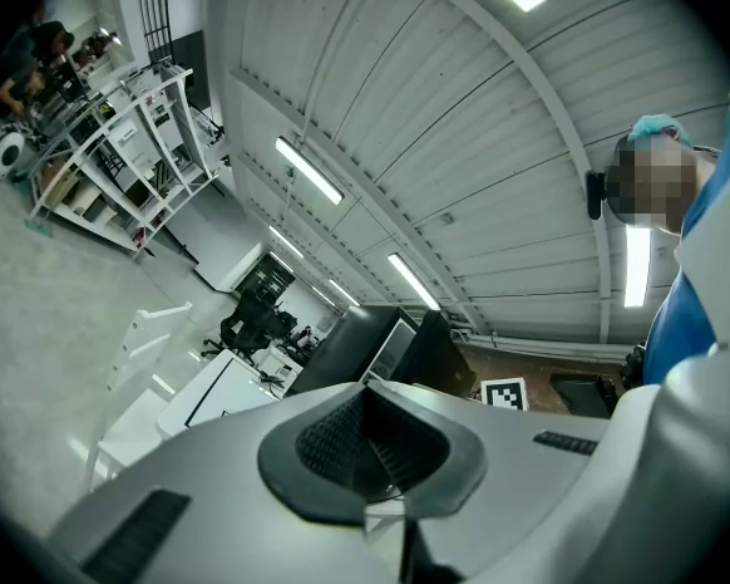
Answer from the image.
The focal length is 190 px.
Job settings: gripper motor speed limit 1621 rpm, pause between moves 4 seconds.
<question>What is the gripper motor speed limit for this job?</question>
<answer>1621 rpm</answer>
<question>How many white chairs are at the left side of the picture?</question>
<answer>There is one white chair.</answer>
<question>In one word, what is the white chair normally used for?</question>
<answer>Sitting</answer>
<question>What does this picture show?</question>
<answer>It is a tilted wide-angle view of a workshop or lab with a ribbed ceiling, strip lights, a white chair, desks, and a person in blue at the right, seen past a grey robot or gripper part.</answer>
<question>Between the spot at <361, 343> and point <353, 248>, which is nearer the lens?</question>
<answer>The spot at <361, 343></answer>
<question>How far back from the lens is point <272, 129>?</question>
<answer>Approximately 6.9ft</answer>
